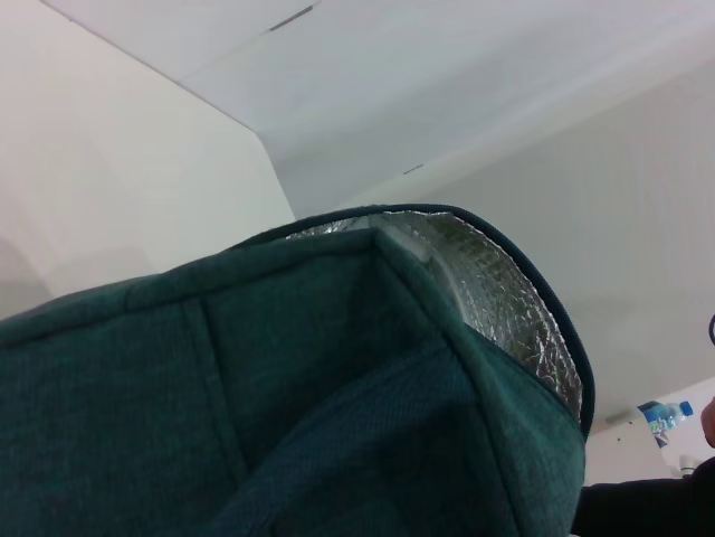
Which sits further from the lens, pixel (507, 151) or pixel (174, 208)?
Pixel (507, 151)
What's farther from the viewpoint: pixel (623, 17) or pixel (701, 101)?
Pixel (701, 101)
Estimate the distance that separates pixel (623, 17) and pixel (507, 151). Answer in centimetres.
Approx. 52.0 centimetres
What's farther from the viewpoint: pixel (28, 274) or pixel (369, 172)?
Pixel (369, 172)
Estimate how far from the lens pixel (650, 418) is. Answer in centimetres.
Approx. 152.3 centimetres
